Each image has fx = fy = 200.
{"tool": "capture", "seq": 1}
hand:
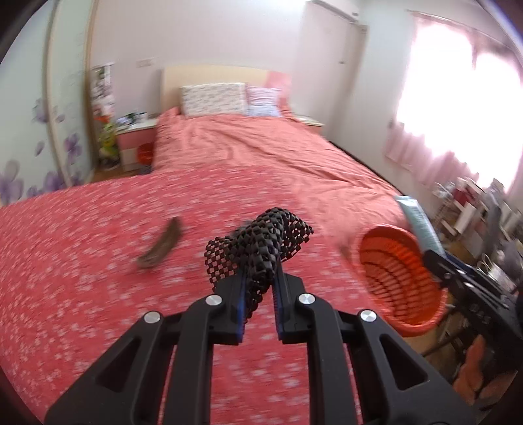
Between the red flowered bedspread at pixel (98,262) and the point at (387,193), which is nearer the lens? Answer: The red flowered bedspread at pixel (98,262).
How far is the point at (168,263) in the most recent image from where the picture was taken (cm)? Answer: 25.6 cm.
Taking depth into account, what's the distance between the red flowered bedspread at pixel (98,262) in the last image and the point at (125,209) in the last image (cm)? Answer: 12.8 cm.
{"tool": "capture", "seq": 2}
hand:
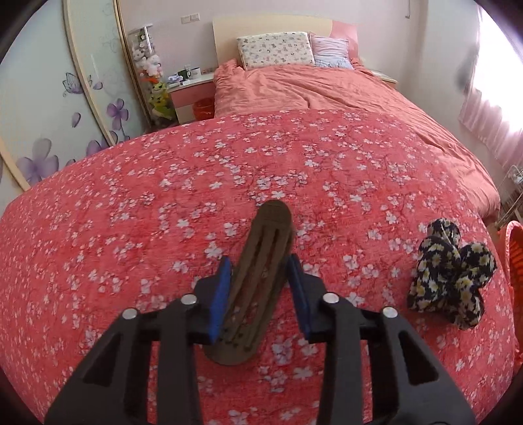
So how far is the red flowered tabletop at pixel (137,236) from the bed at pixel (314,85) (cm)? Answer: 130.0 cm.
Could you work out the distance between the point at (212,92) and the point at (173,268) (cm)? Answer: 167.9 cm.
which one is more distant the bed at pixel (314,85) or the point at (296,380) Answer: The bed at pixel (314,85).
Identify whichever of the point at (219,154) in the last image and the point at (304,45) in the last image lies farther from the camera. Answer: The point at (304,45) in the last image.
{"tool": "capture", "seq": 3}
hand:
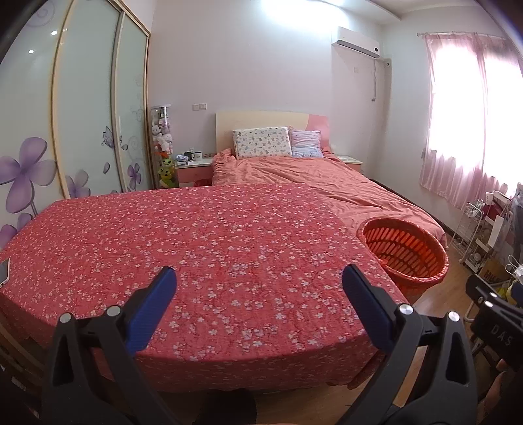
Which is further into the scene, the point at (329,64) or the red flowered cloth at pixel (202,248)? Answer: The point at (329,64).
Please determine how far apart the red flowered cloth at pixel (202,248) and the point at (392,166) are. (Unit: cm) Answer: 313.3 cm.
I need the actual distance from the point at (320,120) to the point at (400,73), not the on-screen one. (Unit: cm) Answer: 160.4 cm.
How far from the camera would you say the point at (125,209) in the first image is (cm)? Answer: 32.3 cm.
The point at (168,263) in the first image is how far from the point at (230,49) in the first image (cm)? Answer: 226.4 cm.
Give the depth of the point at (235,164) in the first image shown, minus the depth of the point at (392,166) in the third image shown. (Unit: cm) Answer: -151.6 cm.
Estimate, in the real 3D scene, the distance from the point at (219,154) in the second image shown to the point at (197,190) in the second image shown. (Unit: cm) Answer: 5.3 cm.
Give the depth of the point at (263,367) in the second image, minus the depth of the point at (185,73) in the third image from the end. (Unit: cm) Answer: -145.1 cm.
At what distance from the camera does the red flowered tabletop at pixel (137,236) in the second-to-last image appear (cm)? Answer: 14.6 cm.
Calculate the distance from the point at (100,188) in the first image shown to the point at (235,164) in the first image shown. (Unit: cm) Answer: 72.8 cm.
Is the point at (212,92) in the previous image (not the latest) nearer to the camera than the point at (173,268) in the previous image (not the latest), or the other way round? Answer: The point at (173,268) in the previous image (not the latest).
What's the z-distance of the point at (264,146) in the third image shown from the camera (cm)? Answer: 214.8 cm.
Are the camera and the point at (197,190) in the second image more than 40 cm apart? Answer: No.
